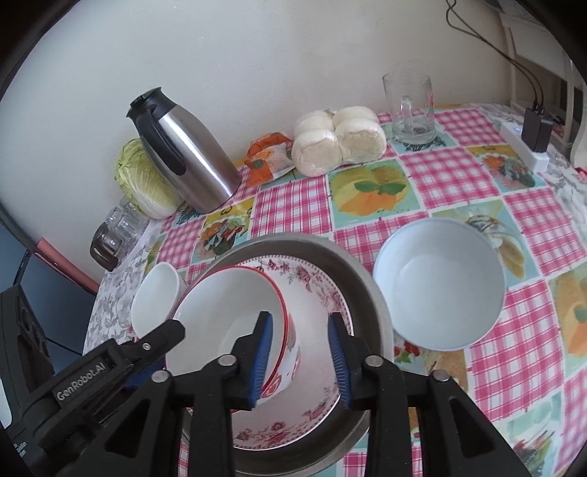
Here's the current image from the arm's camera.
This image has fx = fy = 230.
Depth check: which is nearer the camera, the spot at (158,200) or the pale round bowl at pixel (437,290)? Reply in plain English. Not visible? Then just say missing.
The pale round bowl at pixel (437,290) is closer to the camera.
